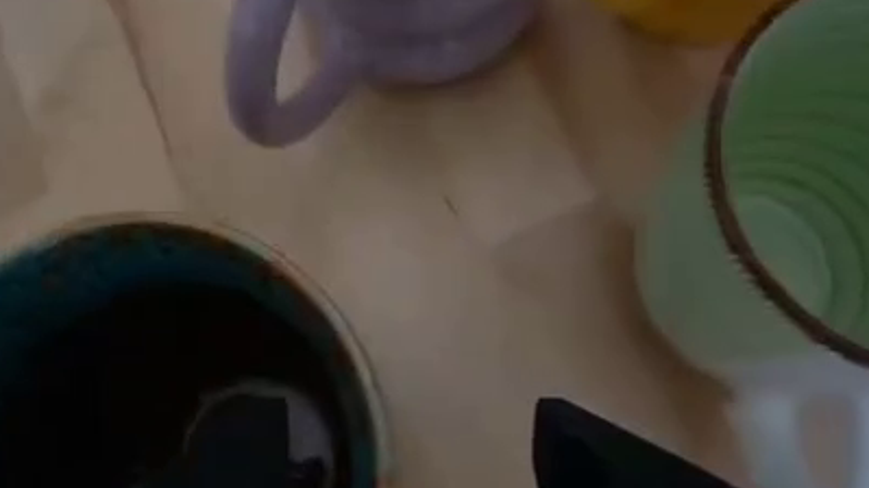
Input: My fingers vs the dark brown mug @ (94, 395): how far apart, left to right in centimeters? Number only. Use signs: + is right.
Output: -8.0
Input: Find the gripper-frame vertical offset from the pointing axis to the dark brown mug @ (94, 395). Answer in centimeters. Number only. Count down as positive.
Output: 2.7
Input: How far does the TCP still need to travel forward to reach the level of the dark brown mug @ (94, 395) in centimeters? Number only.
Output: 6.9
